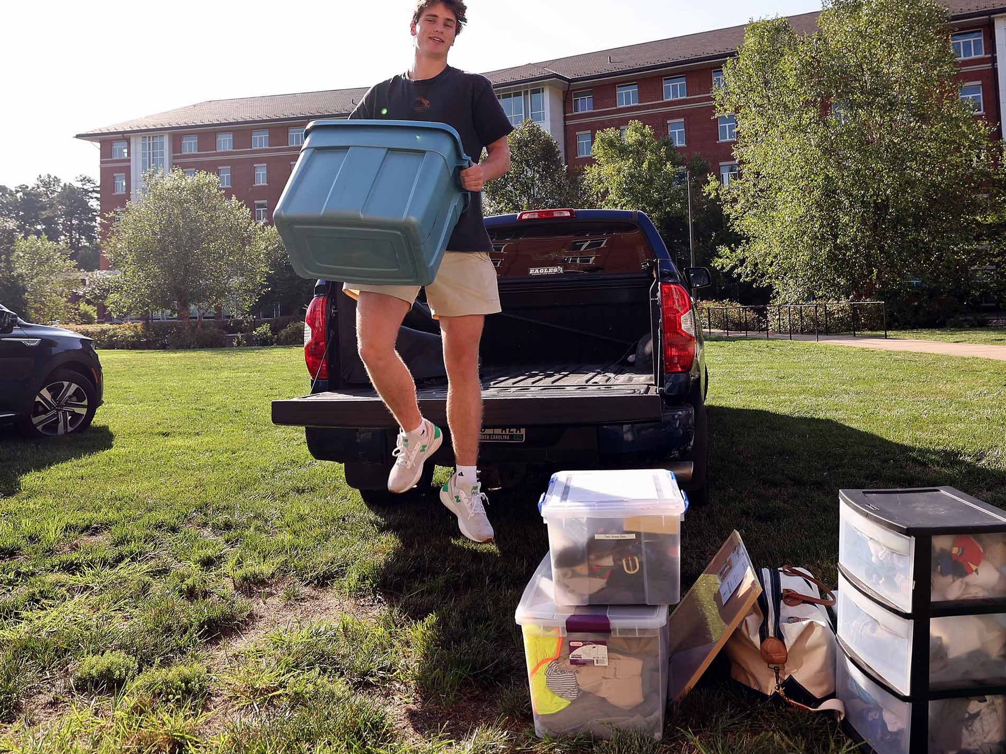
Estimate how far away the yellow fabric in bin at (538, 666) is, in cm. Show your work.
Edge pixels: (539, 626), (551, 713)
Actual size ≈ 23.5 cm
Size in pixels = √((551 − 539)² + (713 − 626)²) = 88 px
Focal length ≈ 710 px
Distance from the camera = focal length × actual size ÷ size in pixels = 710 × 23.5 ÷ 88 = 189.6 cm
